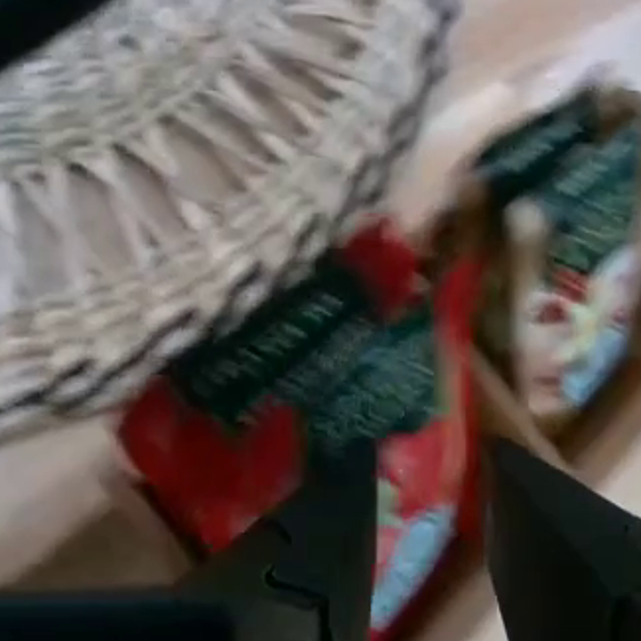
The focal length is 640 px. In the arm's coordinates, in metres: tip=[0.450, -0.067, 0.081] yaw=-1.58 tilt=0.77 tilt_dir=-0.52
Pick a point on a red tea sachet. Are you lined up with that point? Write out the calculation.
Red tea sachet: pixel (332, 401)
Going straight down, the gripper lands at: (386, 479)
Gap right in the picture ≈ -0.014 m
Gap up in the picture ≈ 0.013 m
Picture right, in the arm's axes = (cos(yaw), sin(yaw)) = (cos(-1.58), sin(-1.58)) = (-0.009, -1.000)
Picture up, in the arm's axes = (-sin(yaw), cos(yaw)) = (1.000, -0.009)
Move = gap right · picture right + gap up · picture up = -0.014 · (-0.009, -1.000) + 0.013 · (1.000, -0.009) = (0.013, 0.014) m
Target = tip + move = (0.450, -0.067) + (0.013, 0.014) = (0.463, -0.053) m
Distance to move = √(0.013² + 0.014²) = 0.019 m
Lined up (within 0.02 m)? 0.019 < 0.02, so yes
